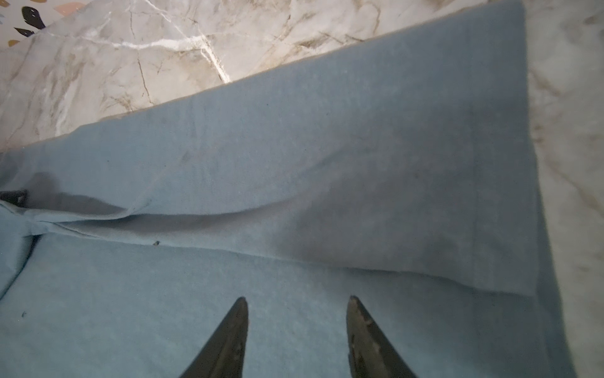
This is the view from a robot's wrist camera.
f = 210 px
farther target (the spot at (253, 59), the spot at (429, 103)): The spot at (253, 59)
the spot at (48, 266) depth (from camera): 225 mm
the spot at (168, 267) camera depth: 167 mm
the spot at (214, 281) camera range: 151 mm
